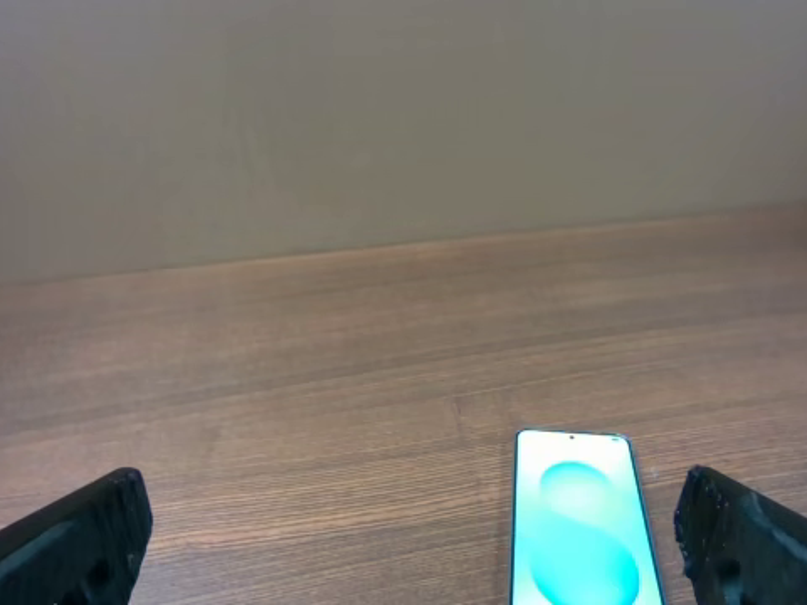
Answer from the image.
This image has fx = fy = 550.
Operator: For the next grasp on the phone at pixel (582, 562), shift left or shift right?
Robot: right
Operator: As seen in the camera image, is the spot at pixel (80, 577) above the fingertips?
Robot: no
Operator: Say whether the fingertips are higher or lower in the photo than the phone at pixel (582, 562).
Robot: higher
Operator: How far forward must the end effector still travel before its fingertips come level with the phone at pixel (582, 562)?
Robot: 0.111 metres
